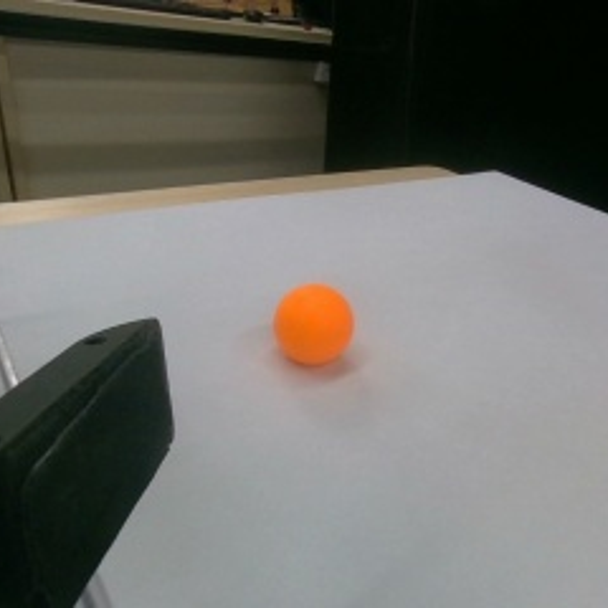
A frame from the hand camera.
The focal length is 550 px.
Can you estimate how wide the orange ping-pong ball at (312, 317) actually is (cm)? Round it.
4 cm

